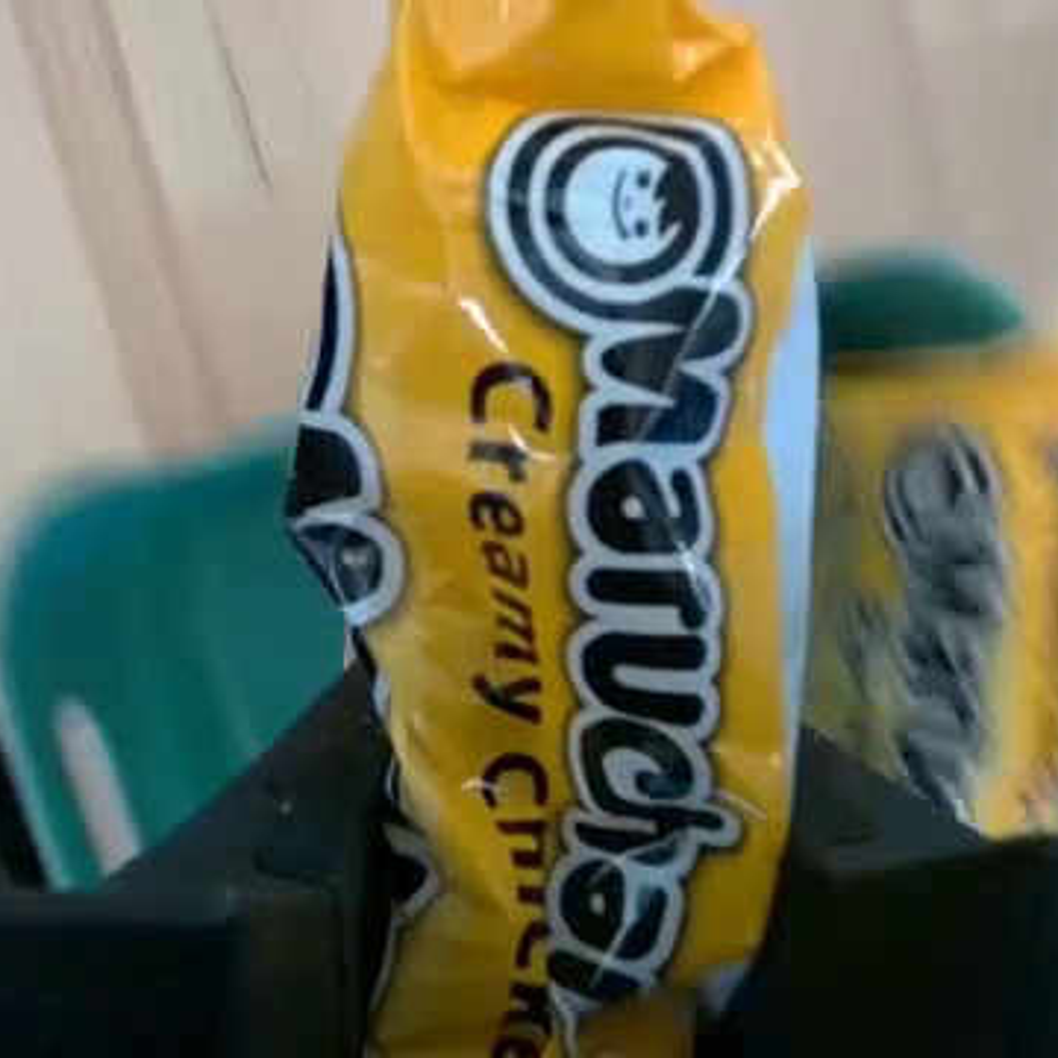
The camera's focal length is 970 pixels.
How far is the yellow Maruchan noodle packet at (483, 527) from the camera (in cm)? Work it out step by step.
Physical size ≈ 3.4 cm
Opposite edges: (292, 527), (809, 527)
Size in pixels = 809 - 292 = 517 px
Distance from the camera = focal length * physical size / size in pixels = 970 * 3.4 / 517 = 6.4 cm
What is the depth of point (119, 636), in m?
0.270
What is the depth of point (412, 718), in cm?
6.5
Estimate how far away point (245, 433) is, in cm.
25.7
